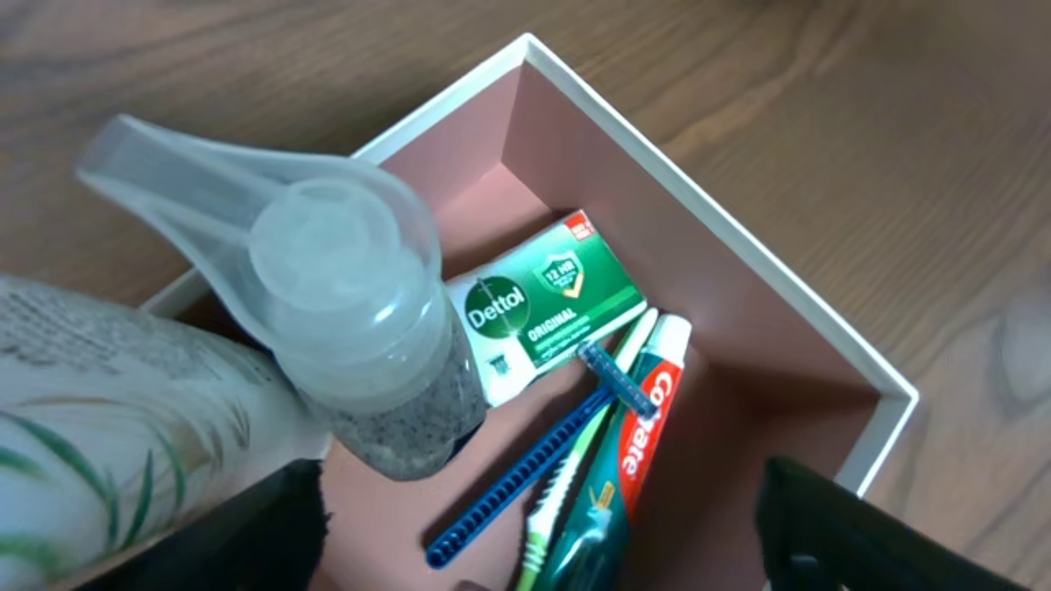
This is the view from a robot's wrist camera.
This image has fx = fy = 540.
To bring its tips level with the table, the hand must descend 15.0 cm.
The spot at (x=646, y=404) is 2.8 cm above the table.
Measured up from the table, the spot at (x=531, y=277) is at 3.1 cm.
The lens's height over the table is 24.9 cm.
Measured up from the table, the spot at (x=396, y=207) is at 16.4 cm.
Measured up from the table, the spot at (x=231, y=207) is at 16.9 cm.
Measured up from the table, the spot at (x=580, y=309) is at 2.9 cm.
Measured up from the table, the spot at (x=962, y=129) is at 0.0 cm.
